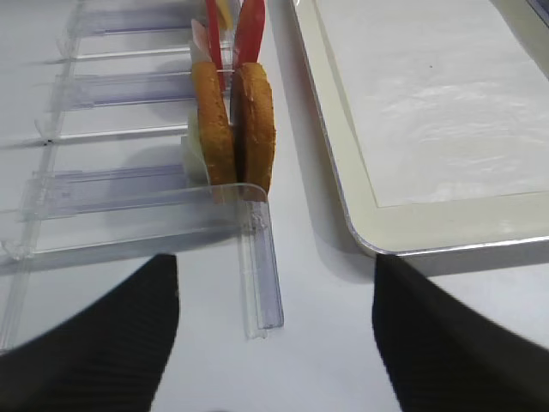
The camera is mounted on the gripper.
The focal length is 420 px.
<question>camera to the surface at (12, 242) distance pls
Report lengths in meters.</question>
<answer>0.310 m</answer>
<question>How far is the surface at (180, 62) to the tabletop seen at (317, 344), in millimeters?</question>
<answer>301 mm</answer>
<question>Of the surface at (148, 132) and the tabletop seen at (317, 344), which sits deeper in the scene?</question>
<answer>The surface at (148, 132)</answer>
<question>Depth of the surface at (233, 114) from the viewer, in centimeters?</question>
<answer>29.9 cm</answer>
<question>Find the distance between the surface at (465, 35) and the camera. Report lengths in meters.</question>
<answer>0.451 m</answer>
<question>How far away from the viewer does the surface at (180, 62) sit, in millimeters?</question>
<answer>426 mm</answer>
